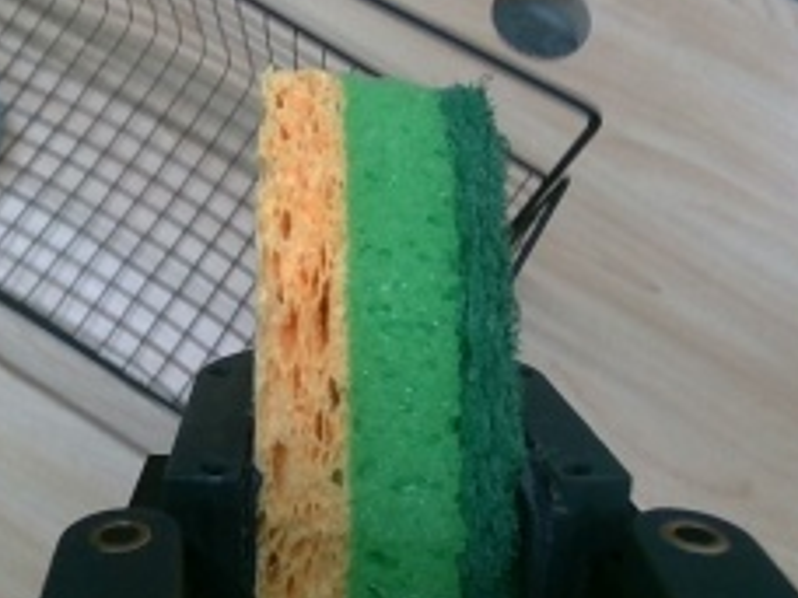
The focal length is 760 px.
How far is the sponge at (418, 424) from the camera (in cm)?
7.5
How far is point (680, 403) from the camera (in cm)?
32.9
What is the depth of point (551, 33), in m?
0.380
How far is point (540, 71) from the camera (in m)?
0.366
